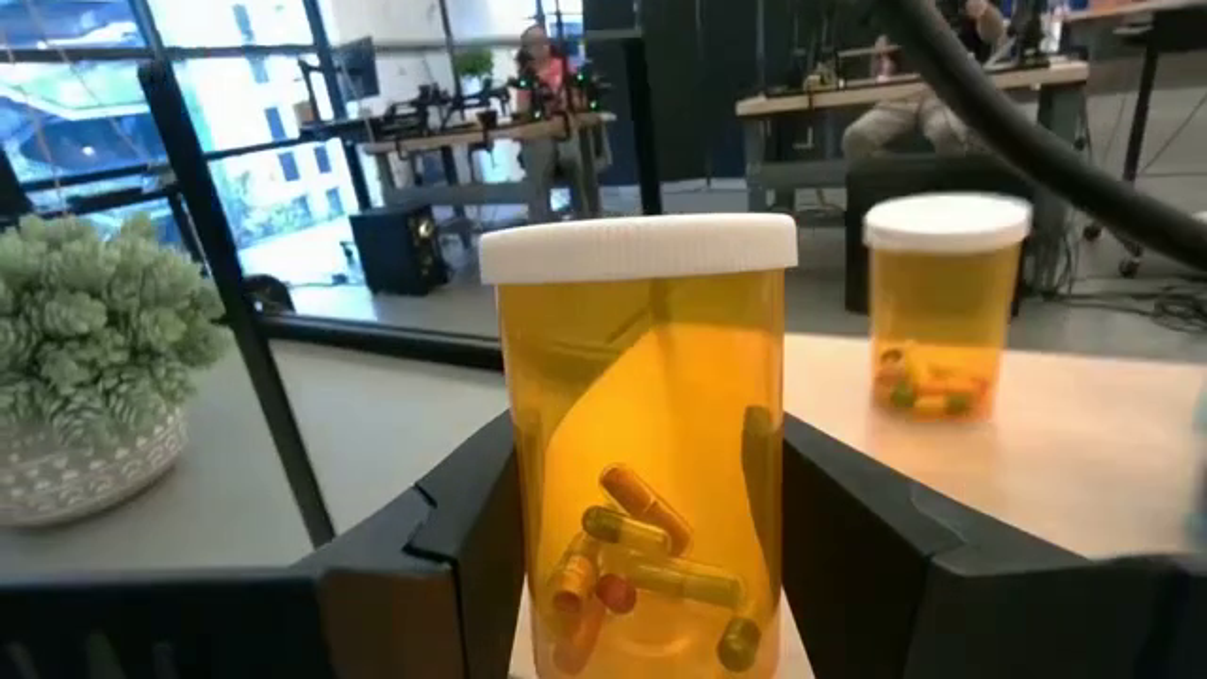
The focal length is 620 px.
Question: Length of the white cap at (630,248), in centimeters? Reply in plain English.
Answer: 4.1 centimeters, roughly.

